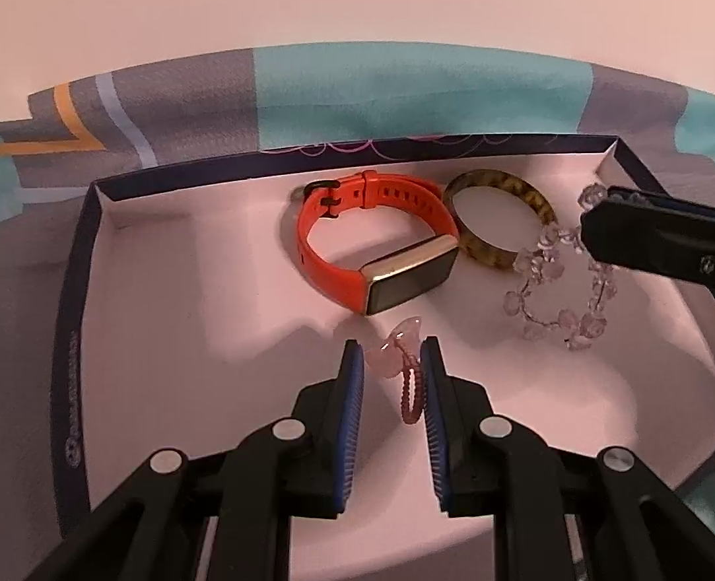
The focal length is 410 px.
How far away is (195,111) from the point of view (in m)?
0.199

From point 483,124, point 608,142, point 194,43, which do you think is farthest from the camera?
point 483,124

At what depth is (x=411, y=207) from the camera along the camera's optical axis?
0.613ft

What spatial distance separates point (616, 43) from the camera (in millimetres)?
241

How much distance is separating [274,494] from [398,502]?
7.1 cm

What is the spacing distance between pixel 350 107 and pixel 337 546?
0.222m

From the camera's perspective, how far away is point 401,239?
0.595 feet

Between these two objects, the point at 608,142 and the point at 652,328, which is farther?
the point at 608,142

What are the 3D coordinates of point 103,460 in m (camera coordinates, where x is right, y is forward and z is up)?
(-0.086, 0.109, -0.059)

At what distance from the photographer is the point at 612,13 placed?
21.7cm

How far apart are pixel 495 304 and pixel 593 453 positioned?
77 mm

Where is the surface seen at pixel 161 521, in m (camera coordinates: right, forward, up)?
(-0.035, 0.057, -0.042)

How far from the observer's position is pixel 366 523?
11.8 centimetres

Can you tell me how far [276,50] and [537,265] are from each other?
0.180m

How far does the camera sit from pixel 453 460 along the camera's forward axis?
0.251 feet

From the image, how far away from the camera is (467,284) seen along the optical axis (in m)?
0.172

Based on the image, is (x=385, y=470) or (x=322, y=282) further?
(x=322, y=282)
